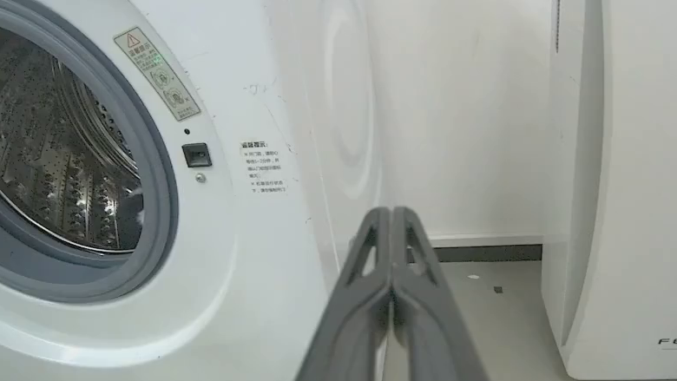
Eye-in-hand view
The depth of the point at [193, 94] minus the depth of the point at [245, 3] comes out to 5.9 cm.
The depth of the point at [395, 139] minus the depth of the point at [21, 219] comes out to 28.0 cm.
The depth of the point at [54, 206] minus the depth of the point at [287, 361] comes out to 20.0 cm.
The camera sees the point at [305, 19] at a depth of 39.4 cm.
distance from the point at [193, 94] to the point at [245, 3] is roughly 9.7 cm
Between the point at [21, 219] and the point at [305, 19], the distance is 48.0 cm.
Between the point at [287, 361] and the point at [54, 206], the distance is 44.4 cm.
